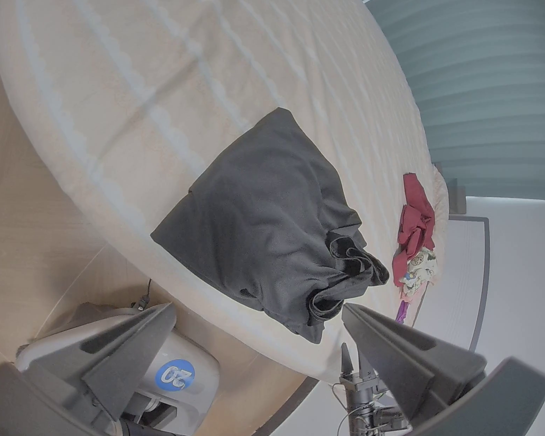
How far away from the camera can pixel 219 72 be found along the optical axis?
16.9 centimetres

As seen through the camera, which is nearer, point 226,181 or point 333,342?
point 226,181

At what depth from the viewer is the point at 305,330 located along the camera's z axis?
250mm

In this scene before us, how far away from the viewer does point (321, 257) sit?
242 millimetres

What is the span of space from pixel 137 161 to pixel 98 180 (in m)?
0.038

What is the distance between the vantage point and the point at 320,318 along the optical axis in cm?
23.7

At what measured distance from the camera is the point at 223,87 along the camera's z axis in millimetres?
174

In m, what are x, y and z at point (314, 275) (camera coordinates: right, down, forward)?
(0.058, 0.077, 0.238)

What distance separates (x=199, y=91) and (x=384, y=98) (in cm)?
58.9

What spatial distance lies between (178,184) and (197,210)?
0.033m

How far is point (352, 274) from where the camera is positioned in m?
0.244

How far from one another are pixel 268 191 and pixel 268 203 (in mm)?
13

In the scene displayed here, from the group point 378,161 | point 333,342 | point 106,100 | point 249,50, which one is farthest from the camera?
point 378,161

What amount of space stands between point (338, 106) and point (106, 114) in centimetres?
35.5

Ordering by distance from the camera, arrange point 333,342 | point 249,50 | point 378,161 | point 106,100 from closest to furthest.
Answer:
point 106,100, point 249,50, point 333,342, point 378,161

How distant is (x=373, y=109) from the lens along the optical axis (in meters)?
0.408

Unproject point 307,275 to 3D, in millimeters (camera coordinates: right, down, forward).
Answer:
(45, 74, 230)

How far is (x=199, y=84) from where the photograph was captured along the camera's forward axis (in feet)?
0.516

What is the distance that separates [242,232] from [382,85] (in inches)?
26.44

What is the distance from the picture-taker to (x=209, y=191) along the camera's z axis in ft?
0.511

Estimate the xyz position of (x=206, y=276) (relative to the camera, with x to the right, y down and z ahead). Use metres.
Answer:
(-0.061, 0.055, 0.159)

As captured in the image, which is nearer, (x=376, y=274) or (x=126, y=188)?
(x=126, y=188)

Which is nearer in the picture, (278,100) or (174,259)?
(174,259)
